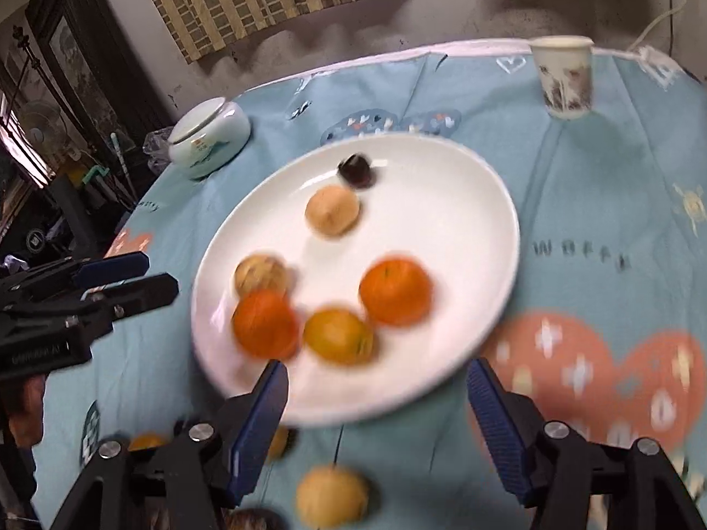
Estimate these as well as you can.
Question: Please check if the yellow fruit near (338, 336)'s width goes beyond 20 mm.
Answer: yes

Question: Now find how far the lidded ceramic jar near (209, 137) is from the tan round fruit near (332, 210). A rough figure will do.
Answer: approximately 29 cm

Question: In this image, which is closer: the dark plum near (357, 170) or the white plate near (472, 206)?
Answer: the white plate

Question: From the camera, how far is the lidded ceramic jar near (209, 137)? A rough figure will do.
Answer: approximately 40 cm

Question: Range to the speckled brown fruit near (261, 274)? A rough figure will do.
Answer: approximately 23 cm

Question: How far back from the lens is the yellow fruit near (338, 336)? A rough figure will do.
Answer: approximately 18 cm

